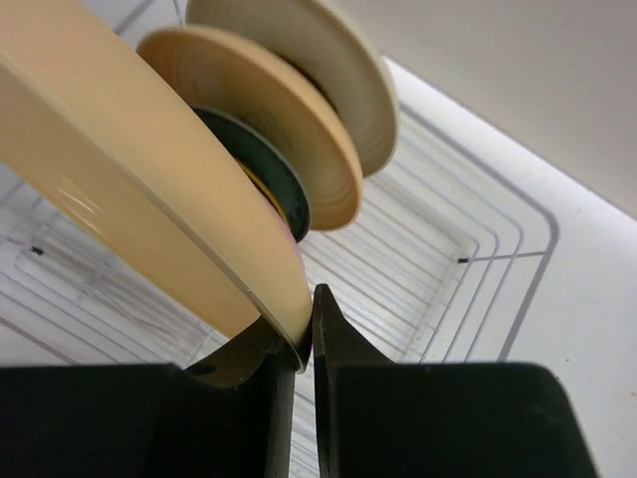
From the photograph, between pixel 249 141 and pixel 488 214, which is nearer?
pixel 249 141

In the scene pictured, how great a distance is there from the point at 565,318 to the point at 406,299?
0.688 ft

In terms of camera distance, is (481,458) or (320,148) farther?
(320,148)

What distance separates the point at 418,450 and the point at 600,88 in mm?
477

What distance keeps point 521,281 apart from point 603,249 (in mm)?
139

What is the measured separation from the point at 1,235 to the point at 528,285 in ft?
1.777

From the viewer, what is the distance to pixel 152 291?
1.187 ft

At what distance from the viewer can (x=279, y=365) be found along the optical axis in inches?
2.93

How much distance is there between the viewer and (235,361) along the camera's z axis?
7.7cm

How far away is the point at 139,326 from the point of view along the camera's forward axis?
0.353m

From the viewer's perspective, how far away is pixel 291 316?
0.104m

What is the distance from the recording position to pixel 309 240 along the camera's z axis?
0.407m

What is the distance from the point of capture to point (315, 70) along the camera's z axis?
0.887 ft

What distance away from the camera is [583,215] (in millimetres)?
502

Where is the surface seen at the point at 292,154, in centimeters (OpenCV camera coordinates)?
(-2.0, -6.0, 27.4)

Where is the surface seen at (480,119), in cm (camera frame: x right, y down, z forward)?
(19.9, -15.3, 48.8)

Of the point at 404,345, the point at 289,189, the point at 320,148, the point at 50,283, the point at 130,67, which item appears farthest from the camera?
the point at 404,345
